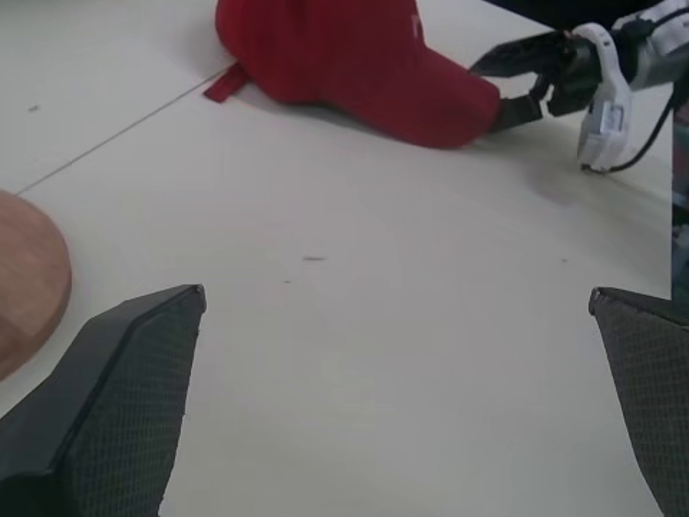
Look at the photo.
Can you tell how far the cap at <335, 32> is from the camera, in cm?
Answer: 43.4 cm
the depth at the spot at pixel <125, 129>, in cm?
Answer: 37.3 cm
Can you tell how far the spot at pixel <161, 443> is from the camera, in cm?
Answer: 8.0 cm
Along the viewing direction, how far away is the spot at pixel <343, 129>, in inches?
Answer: 17.0 in
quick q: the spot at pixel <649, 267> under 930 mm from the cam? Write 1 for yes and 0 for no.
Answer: 1
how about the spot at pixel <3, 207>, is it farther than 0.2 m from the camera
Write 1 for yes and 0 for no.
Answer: 1
